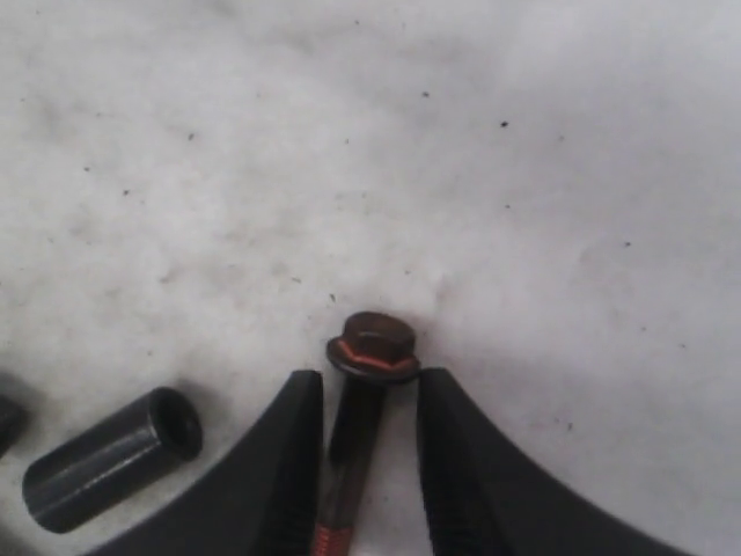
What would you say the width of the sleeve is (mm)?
17 millimeters
